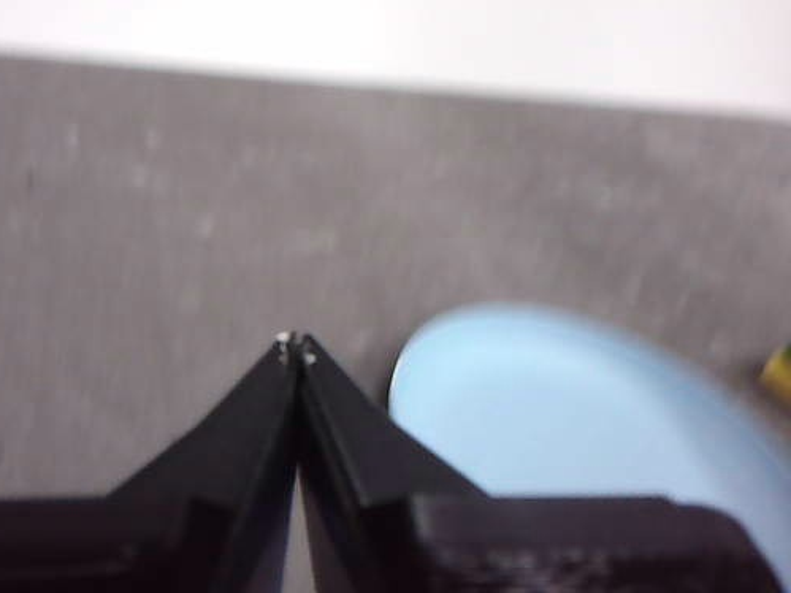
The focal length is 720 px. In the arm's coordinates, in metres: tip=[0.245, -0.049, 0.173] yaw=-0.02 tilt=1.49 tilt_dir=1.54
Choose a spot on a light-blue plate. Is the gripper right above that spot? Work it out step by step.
Light-blue plate: at (542, 401)
Spot straight below the gripper: below the image
Offset right in the image: about 0.154 m
Offset up in the image: about 0.191 m
Image right, in the arm's axes = (cos(yaw), sin(yaw)) = (cos(-0.02), sin(-0.02)) = (1.000, -0.020)
Image up, in the arm's axes = (-sin(yaw), cos(yaw)) = (0.020, 1.000)
Move = offset right * image right + offset up * image up = 0.154 * (1.000, -0.020) + 0.191 * (0.020, 1.000) = (0.158, 0.188) m
Goal = tip + move = (0.245, -0.049) + (0.158, 0.188) = (0.403, 0.139) m
Distance to move = sqrt(0.158^2 + 0.188^2) = 0.246 m
Lined up (within 0.02 m)? 0.246 >= 0.02, so no
